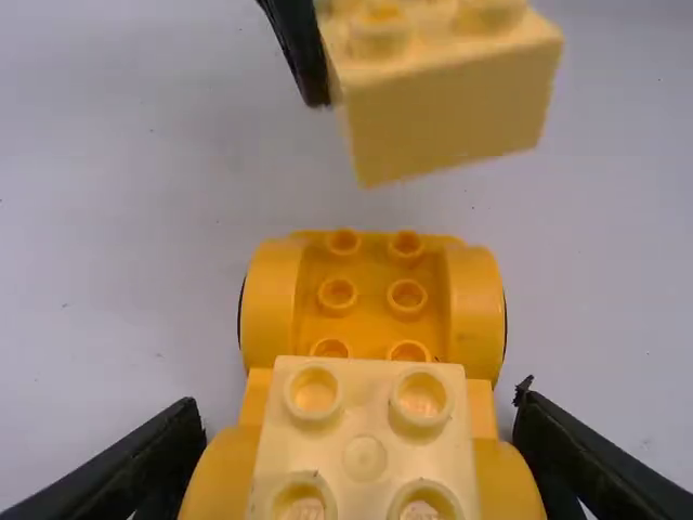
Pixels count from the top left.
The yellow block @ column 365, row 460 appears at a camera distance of 6 centimetres.
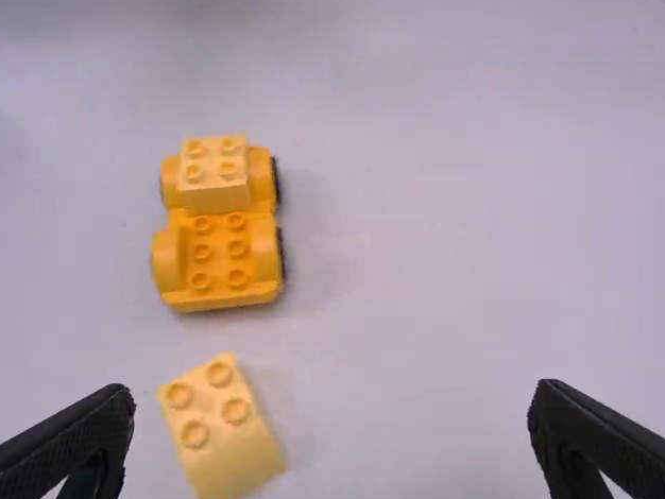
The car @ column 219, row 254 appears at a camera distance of 19 centimetres.
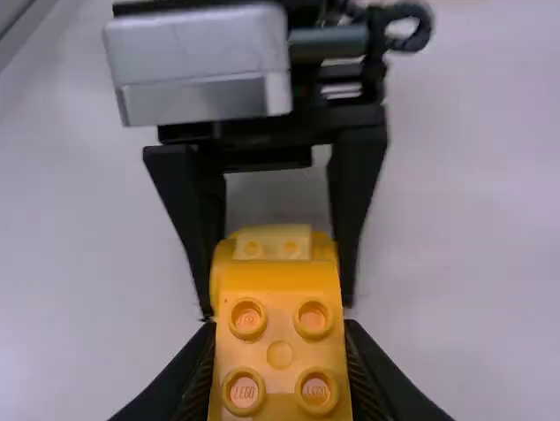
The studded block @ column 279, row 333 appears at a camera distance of 8 centimetres.
